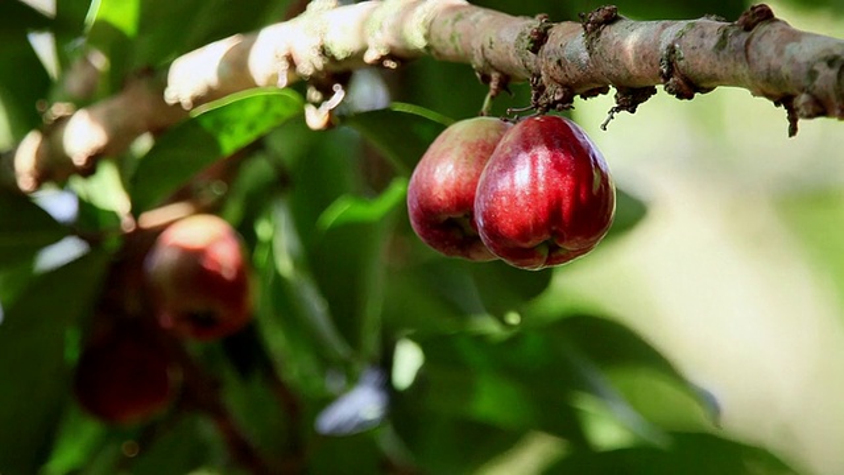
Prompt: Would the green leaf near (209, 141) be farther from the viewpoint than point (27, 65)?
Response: no

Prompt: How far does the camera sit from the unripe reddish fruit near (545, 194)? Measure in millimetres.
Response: ~672 mm

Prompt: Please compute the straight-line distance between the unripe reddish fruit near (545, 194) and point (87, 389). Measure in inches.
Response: ~16.5 in

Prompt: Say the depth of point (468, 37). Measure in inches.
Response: ~26.8 in

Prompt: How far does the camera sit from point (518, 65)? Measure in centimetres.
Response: ~65.7 cm

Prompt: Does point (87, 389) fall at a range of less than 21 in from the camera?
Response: no

